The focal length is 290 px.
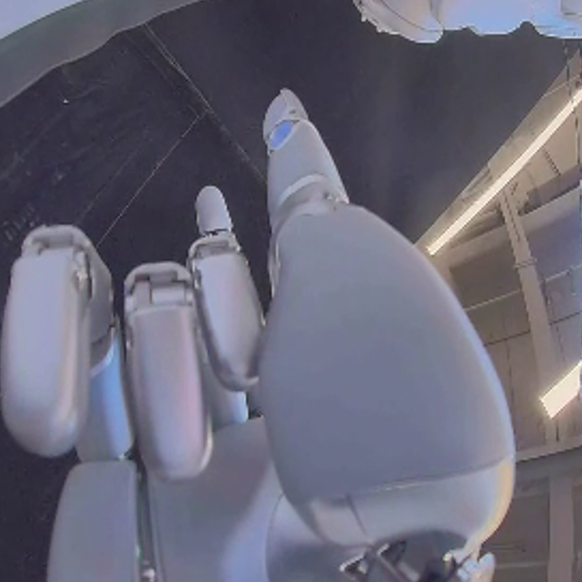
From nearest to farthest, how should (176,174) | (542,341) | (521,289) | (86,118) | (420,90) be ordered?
(86,118)
(176,174)
(420,90)
(542,341)
(521,289)

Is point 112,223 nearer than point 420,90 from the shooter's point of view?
Yes

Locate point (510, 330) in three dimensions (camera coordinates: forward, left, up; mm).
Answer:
(2249, -2041, -358)

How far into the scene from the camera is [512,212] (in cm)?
233.2

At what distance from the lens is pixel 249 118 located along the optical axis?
913mm

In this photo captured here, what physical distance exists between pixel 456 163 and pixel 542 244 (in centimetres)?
199.2

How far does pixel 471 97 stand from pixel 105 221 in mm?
1402

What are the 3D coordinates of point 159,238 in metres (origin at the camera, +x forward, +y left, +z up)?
(0.744, 0.364, 0.109)

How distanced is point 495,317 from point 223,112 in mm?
2769

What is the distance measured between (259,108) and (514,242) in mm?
2563

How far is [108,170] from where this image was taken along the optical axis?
0.640 metres

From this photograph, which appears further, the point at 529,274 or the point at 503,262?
the point at 503,262

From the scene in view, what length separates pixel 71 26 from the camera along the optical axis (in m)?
0.182

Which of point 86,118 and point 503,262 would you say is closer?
point 86,118

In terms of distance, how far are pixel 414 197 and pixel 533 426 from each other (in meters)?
1.863

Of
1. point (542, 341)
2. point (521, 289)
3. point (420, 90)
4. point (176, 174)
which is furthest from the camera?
point (521, 289)

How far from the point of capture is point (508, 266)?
7.814 ft

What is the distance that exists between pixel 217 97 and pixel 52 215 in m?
0.578

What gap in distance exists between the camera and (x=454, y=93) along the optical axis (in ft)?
3.177

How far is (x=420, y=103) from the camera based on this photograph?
1.002 metres

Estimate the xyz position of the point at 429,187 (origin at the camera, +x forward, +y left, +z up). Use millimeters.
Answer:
(1227, -653, 379)

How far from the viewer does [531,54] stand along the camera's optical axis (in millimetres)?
829

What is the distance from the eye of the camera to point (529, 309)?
6.051 feet
